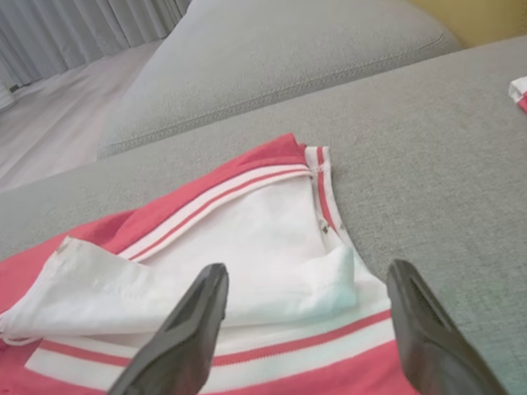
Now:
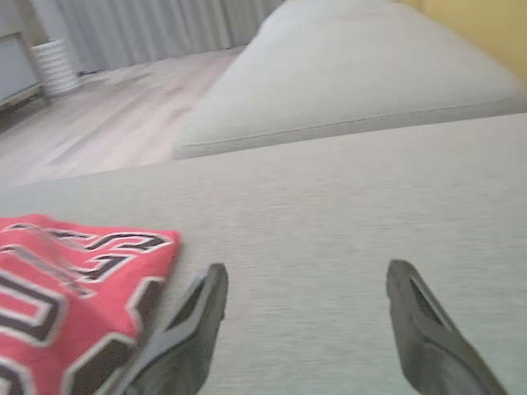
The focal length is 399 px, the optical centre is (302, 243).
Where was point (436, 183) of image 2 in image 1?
[341, 143]
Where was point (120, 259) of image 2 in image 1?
moved
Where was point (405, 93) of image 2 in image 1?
[326, 55]
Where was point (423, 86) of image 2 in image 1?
[343, 44]
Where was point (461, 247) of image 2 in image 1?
[361, 207]
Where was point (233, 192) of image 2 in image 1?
[136, 187]
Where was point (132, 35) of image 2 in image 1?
[60, 39]
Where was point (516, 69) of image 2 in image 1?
[440, 13]
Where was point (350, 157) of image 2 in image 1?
[259, 130]
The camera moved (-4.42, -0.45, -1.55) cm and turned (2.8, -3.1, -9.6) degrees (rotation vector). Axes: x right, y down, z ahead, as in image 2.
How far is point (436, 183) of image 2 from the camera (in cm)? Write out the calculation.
In image 1: (341, 143)
Lens distortion: small
Corrected for the turn = (341, 143) rotated by (-2.8, 3.1, 9.6) degrees = (377, 172)
Shift in x = 377 - 436 = -59 px
Pixels from centre = 377 - 302 = 75 px
Depth = (focal length * move right - pixels from centre * move ahead) / shift = (399 * (-4.42) - 75 * (-1.55)) / (-59) = (-1763.58 - (-116.25)) / (-59) = -1647.33 / (-59) = 27.9 cm
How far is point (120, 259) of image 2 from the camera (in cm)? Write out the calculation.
In image 1: it moved, so can't triangulate
Depth ≈ 22.9 cm
